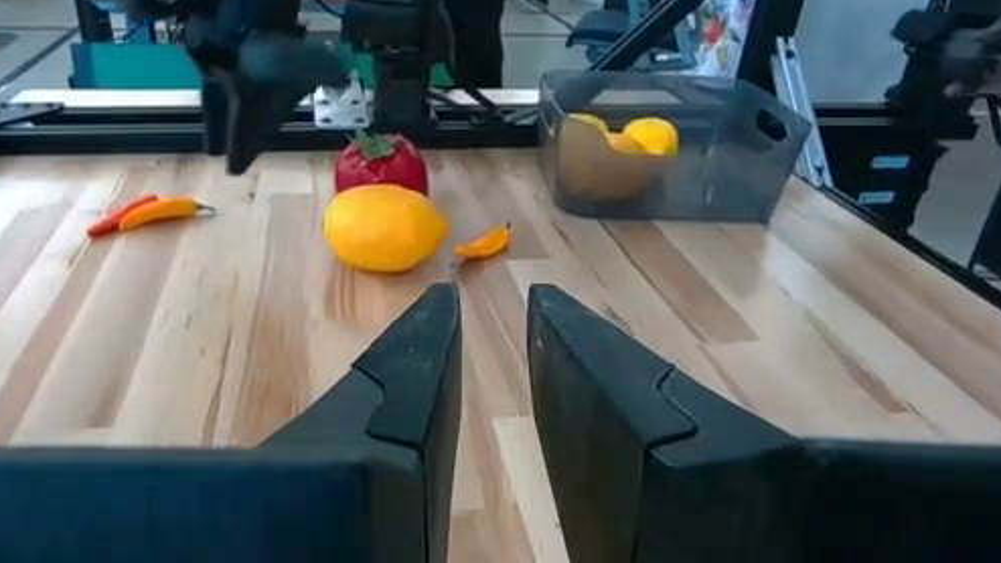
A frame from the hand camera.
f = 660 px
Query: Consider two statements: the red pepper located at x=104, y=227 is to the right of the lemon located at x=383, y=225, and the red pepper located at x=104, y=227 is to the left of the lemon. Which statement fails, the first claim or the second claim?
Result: The first claim
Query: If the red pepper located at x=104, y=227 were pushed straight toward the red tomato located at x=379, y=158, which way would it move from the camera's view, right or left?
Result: Right
